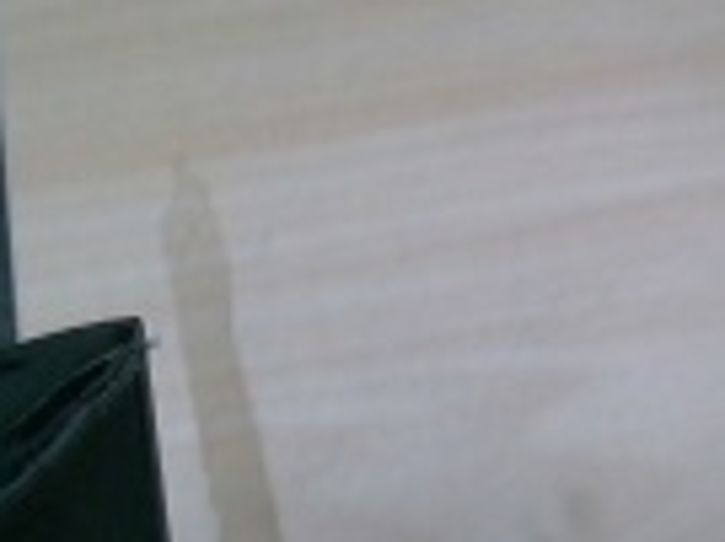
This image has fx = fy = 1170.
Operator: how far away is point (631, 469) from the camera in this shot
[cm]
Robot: Roughly 19.1 centimeters.
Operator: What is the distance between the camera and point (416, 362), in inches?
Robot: About 8.0 inches from the camera.
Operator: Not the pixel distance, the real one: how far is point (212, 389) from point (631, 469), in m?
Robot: Close to 0.072 meters.
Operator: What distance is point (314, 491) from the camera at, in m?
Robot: It's 0.195 meters away.
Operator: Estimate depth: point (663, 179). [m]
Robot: Looks like 0.216 meters.
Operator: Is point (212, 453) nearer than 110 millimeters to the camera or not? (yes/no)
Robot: no
